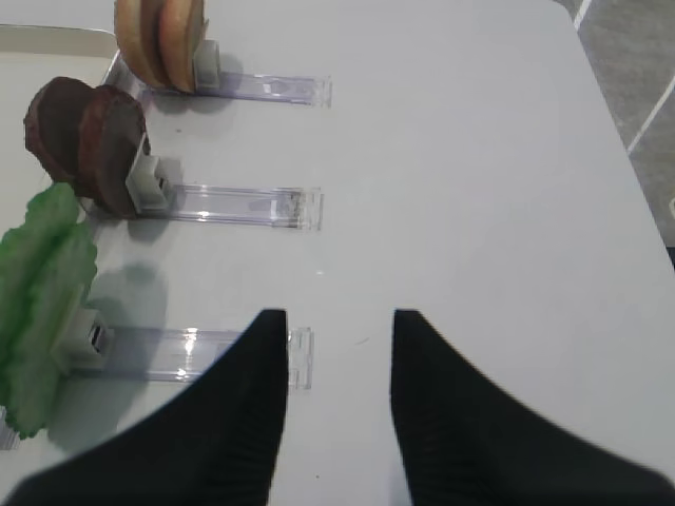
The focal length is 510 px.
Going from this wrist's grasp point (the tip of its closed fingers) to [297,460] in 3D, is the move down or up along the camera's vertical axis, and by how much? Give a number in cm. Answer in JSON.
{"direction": "down", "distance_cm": 9.7}

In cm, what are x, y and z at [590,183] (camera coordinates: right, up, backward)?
(21.4, 4.5, -44.5)

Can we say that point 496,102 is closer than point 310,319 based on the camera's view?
No

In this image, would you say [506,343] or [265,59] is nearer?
[506,343]

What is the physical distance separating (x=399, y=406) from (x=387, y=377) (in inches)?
9.00

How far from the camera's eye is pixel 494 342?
35.2 cm

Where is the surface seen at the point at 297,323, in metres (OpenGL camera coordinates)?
(-0.029, -0.059, -0.352)

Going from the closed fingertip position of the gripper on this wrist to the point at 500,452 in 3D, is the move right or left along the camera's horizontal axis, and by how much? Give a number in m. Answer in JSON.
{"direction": "right", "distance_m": 0.020}

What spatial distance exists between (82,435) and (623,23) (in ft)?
8.18

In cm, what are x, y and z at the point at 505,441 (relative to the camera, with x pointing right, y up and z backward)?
(2.1, -2.6, -6.7)

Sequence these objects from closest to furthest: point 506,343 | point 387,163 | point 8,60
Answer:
1. point 506,343
2. point 387,163
3. point 8,60

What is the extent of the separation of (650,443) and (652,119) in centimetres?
177.6

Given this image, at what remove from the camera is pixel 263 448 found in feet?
0.30

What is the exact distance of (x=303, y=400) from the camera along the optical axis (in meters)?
0.32

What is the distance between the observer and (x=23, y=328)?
0.24 metres

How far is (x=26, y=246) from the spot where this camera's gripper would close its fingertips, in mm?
192

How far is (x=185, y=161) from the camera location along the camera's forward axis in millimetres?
437

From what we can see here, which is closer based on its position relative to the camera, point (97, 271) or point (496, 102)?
point (97, 271)

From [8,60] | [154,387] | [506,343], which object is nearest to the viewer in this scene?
[154,387]

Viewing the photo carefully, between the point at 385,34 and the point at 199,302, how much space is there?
36.8 cm

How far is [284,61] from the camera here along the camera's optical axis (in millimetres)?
526

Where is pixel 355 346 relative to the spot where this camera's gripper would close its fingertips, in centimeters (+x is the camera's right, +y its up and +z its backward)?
(1.0, -4.1, -22.5)

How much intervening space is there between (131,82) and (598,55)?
2.00 meters

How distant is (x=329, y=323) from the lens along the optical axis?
0.35 metres

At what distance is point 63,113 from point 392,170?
0.831 feet

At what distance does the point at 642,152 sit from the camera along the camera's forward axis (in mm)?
1664

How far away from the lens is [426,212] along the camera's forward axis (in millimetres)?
418
